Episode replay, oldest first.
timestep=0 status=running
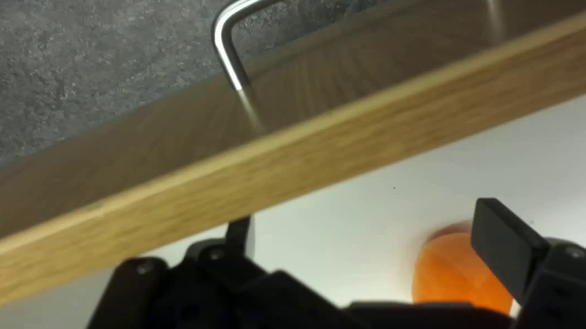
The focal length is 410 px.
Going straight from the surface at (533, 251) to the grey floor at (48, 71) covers 105.8 cm.
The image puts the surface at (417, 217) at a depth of 24.3 cm.
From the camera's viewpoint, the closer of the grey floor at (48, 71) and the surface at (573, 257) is the surface at (573, 257).
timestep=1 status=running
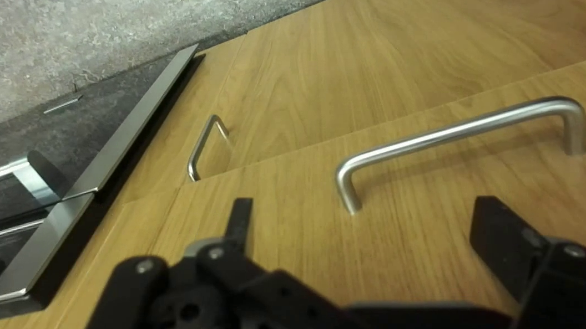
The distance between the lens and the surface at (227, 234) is 12.9 cm.
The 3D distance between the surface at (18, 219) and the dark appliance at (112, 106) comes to 29.3 cm.
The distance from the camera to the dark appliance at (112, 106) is 68.0 cm.
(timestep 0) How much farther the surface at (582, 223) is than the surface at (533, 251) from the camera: 12.0 cm.
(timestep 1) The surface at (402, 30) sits 51.8 cm from the camera.
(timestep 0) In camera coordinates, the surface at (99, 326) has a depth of 8.7 cm.
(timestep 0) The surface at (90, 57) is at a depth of 91.9 cm.
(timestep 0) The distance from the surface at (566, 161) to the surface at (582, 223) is 4.5 cm.
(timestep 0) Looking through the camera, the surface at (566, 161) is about 22.9 cm away.
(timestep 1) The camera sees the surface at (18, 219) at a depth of 43.3 cm.
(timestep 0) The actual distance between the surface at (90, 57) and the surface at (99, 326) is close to 97.4 cm.
